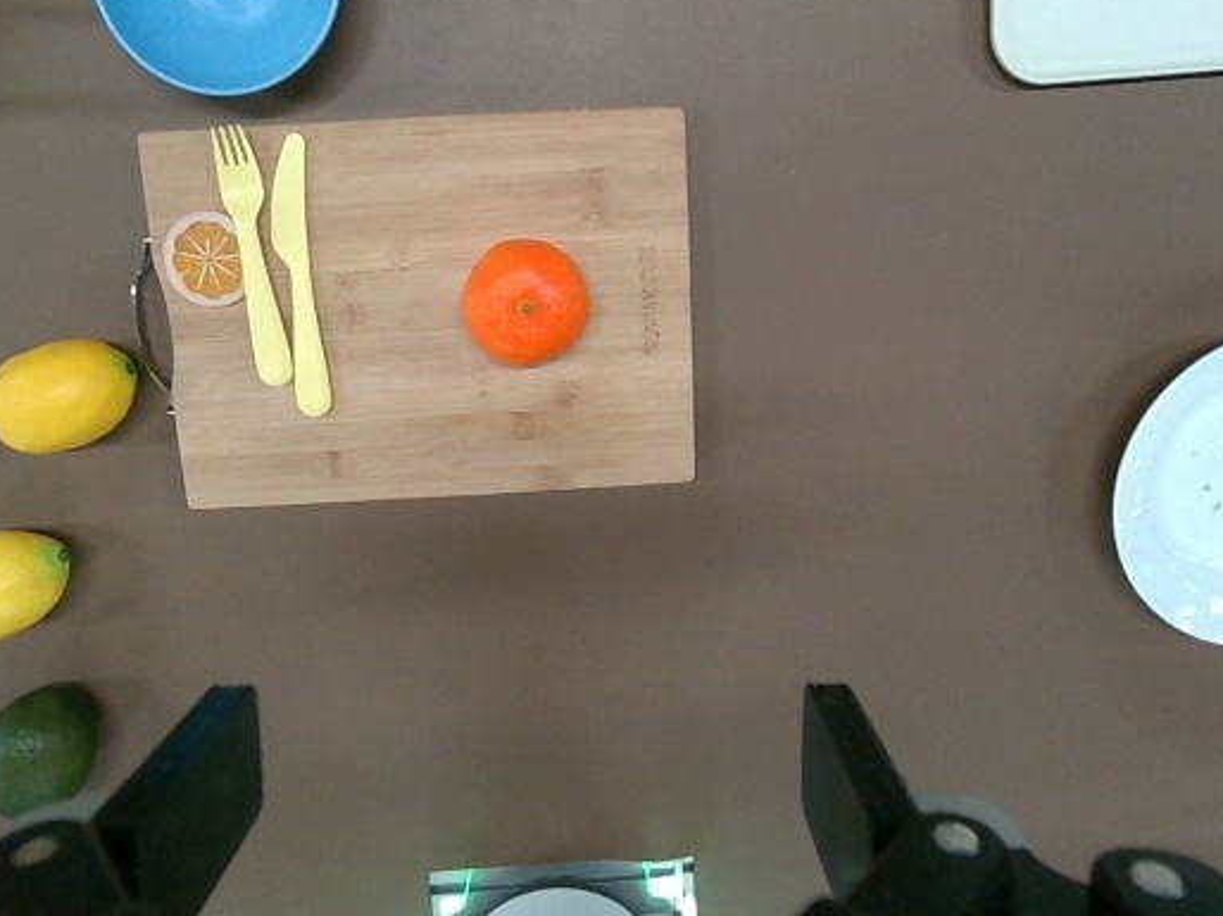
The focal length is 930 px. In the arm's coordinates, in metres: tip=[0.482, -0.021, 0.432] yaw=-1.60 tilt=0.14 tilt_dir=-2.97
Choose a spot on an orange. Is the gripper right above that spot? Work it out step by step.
Orange: pixel (527, 300)
Where the gripper would land: (556, 322)
Gap right in the image ≈ -0.015 m
Gap up in the image ≈ 0.014 m
Image right, in the arm's axes = (cos(yaw), sin(yaw)) = (cos(-1.60), sin(-1.60)) = (-0.029, -1.000)
Image up, in the arm's axes = (-sin(yaw), cos(yaw)) = (1.000, -0.029)
Move = gap right × image right + gap up × image up = -0.015 × (-0.029, -1.000) + 0.014 × (1.000, -0.029) = (0.014, 0.015) m
Target = tip + move = (0.482, -0.021) + (0.014, 0.015) = (0.496, -0.006) m
Length of the move = √(0.014² + 0.015²) = 0.021 m
Lined up (within 0.02 m)? 0.021 ≥ 0.02, so no
